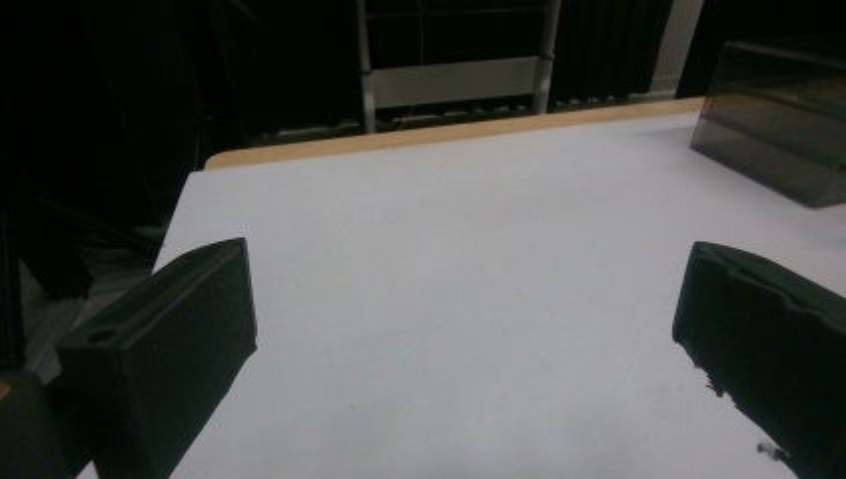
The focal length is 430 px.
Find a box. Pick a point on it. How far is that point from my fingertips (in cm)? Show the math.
Where the fingertips would meet: pixel (460, 269), depth ≈ 11.4 cm
Box: pixel (771, 128), depth ≈ 36.2 cm
Forward = object depth - fingertip depth = 36.2 - 11.4 = 24.8 cm
Right of the fingertips ≈ 28.4 cm
Down from the fingertips ≈ -10.2 cm
Distance = sqrt(forward^2 + right^2 + down^2) = sqrt(24.8^2 + 28.4^2 + (-10.2)^2) = 39.1 cm
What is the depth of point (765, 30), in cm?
117.3
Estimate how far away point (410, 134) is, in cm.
53.0
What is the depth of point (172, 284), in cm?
6.9
